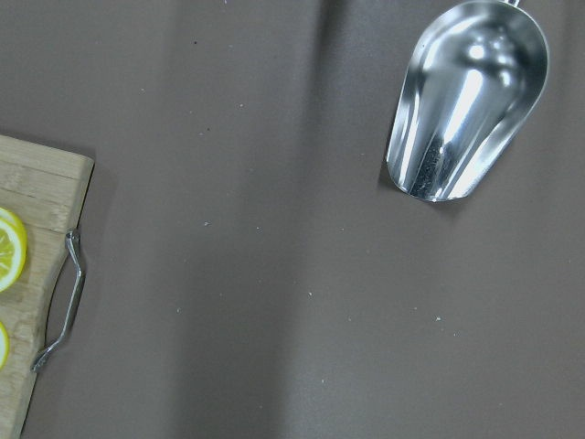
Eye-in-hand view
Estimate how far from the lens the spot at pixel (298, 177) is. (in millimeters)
~351 mm
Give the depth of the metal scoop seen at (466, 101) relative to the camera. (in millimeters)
~324 mm
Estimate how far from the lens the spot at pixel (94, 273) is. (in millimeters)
~355 mm
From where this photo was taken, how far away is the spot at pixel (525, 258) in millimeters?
~338 mm
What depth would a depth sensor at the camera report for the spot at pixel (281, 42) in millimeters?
~360 mm
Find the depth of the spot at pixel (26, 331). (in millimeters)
~337 mm
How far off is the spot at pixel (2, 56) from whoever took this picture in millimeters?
~371 mm
